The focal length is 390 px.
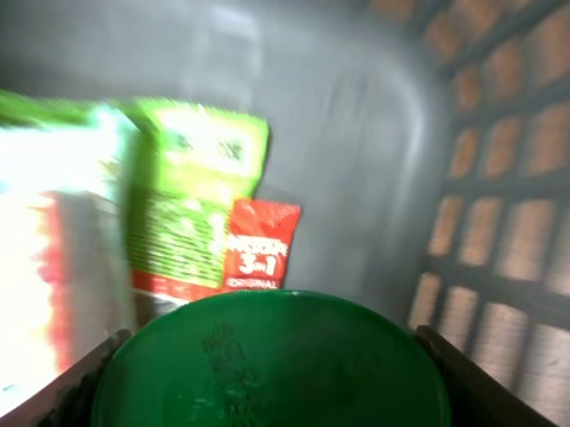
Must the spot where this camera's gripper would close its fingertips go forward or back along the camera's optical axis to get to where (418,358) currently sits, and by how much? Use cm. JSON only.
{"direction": "back", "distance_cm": 1.9}

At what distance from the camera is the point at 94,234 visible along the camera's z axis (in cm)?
13.9

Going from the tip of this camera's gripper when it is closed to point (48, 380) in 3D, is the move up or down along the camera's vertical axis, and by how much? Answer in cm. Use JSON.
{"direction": "down", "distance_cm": 2.0}

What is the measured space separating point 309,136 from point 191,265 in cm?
8.4

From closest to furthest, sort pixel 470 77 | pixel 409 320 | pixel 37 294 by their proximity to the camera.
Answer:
pixel 37 294, pixel 470 77, pixel 409 320

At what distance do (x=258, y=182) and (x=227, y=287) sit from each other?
53 mm

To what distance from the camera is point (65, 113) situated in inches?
6.59

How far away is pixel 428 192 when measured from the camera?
0.188 m

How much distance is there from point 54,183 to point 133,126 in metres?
0.040

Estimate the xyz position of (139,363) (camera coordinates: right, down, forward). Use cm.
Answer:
(-2.9, 3.0, 7.5)

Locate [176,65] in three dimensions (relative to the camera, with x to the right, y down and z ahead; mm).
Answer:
(-54, -73, 190)

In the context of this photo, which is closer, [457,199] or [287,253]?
[457,199]

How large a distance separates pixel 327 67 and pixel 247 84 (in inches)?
1.60

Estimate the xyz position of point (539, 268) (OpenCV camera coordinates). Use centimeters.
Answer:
(7.9, 1.7, 12.0)

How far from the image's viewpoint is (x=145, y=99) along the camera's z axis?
189 mm

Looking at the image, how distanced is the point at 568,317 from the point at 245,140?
0.138 metres

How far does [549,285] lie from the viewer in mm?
115

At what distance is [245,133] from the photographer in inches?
7.16

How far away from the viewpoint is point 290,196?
0.192 metres

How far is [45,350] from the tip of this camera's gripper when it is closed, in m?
0.081

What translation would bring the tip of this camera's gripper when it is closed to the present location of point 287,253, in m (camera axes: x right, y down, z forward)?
(0.004, -0.014, 0.096)

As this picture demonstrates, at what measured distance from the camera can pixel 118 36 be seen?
7.41 inches

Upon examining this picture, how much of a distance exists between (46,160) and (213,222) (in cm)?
7.2

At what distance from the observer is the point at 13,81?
0.183 meters

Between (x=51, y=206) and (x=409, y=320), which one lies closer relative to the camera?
(x=51, y=206)

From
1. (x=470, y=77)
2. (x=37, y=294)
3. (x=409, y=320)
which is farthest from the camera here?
(x=409, y=320)
